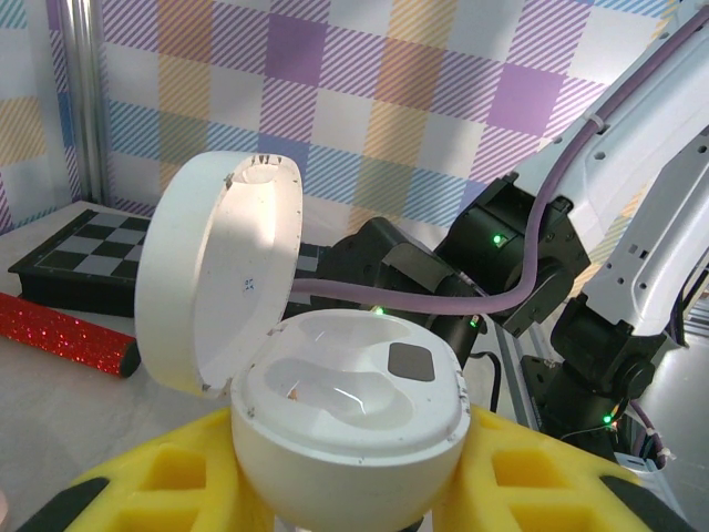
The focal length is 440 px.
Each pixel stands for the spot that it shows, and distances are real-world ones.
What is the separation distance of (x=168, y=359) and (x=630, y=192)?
11.68 inches

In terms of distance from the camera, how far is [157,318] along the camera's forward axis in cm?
8.7

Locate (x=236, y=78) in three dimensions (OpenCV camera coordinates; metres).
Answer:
(-0.178, -0.301, 0.689)

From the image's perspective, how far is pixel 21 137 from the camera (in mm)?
634

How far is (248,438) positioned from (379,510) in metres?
0.02

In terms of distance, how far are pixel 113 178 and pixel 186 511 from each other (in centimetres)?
86.5

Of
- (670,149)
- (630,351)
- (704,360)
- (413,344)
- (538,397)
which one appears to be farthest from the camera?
(704,360)

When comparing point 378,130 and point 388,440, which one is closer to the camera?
point 388,440

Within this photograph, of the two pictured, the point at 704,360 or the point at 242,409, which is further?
the point at 704,360

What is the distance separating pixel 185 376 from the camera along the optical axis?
9.3 centimetres

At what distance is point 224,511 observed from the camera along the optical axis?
2.38 inches

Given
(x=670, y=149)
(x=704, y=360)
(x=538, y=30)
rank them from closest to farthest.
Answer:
(x=670, y=149) → (x=538, y=30) → (x=704, y=360)

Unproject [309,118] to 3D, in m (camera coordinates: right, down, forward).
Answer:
(-0.062, -0.240, 0.699)

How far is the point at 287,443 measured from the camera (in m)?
0.07

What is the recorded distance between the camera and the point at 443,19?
0.61m

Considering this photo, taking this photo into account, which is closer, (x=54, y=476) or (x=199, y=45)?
(x=54, y=476)

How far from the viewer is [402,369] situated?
83mm

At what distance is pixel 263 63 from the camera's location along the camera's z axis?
67.3cm

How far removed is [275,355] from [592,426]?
0.46 metres

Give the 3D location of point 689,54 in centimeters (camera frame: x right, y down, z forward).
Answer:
(20.7, -12.9, 26.2)

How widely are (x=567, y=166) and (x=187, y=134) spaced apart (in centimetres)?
64.5

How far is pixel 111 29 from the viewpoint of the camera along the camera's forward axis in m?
0.68

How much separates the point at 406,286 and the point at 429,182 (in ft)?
1.63
